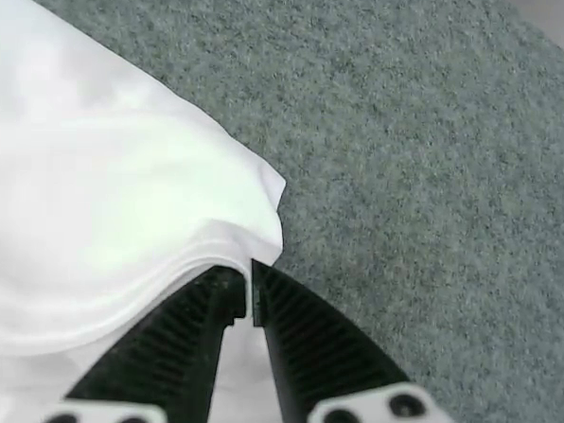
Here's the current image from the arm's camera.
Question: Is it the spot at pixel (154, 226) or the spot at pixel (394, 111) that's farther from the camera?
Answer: spot at pixel (394, 111)

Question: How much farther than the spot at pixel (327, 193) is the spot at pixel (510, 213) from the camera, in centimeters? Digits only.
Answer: 4.6

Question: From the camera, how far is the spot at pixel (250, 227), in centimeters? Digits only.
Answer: 18.0

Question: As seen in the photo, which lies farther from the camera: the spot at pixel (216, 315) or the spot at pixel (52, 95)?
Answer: spot at pixel (52, 95)

